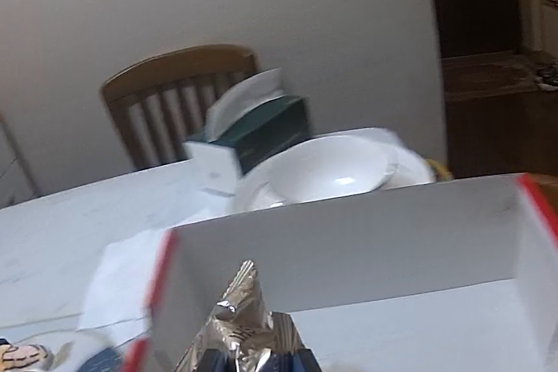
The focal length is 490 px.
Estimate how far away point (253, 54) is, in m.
1.11
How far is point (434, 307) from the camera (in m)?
0.38
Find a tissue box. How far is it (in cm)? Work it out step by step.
Pixel: (278, 123)
Edge pixels: (200, 170), (308, 121)
Apparent size = √((308 - 200)² + (170 - 121)²) = 119 px
True size ≈ 15.6 cm
Distance = focal length · true size / apparent size = 490 · 15.6 / 119 = 64.2 cm
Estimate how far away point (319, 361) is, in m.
0.37
